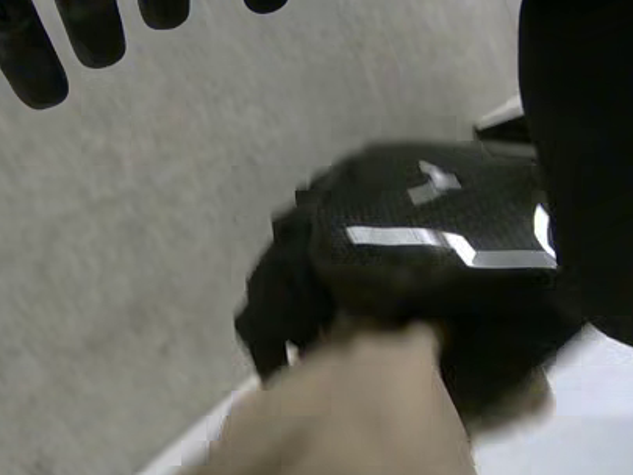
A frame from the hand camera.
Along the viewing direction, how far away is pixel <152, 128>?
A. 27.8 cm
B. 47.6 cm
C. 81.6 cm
C
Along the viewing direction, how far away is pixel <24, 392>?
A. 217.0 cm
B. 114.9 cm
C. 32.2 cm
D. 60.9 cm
D
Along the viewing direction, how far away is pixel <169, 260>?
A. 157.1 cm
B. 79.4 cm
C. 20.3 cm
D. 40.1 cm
B
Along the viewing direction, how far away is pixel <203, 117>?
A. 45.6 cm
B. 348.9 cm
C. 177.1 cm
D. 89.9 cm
D
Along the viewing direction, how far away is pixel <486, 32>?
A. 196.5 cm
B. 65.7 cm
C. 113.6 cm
A
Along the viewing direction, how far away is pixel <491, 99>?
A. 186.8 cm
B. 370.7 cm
A
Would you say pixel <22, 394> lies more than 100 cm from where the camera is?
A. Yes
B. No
B
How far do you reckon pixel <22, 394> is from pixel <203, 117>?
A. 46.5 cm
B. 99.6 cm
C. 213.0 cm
A
